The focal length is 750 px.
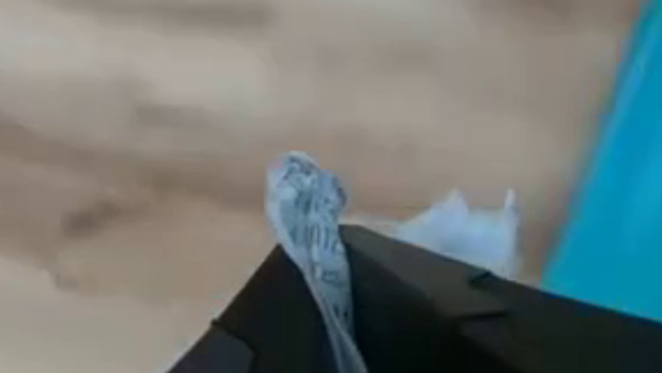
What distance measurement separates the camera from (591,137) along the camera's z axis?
11.34 inches

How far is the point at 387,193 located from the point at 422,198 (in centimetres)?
1.3

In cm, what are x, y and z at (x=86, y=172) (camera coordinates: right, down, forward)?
(-9.4, -0.5, 27.9)

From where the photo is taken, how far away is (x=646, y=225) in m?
0.272

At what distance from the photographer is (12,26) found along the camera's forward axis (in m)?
0.272

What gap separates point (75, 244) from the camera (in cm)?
28.2

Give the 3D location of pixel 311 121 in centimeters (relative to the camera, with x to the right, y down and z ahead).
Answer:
(-0.8, -2.5, 28.2)

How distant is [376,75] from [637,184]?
0.099 meters

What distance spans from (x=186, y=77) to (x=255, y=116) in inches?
1.19

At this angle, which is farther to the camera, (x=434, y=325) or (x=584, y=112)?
(x=584, y=112)

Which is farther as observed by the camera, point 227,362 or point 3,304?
point 3,304

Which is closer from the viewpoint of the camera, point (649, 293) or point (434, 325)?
point (434, 325)

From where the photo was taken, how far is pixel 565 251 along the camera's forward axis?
28.8 centimetres

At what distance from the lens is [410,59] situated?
28.2 cm

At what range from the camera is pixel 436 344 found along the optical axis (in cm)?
7.5

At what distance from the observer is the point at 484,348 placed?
2.65 inches

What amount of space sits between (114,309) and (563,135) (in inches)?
7.13

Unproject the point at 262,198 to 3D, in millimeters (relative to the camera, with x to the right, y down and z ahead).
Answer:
(-27, 4, 284)

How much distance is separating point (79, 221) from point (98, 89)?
0.051 metres

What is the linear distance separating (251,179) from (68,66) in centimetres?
8.2

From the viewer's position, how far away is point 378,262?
0.297 feet
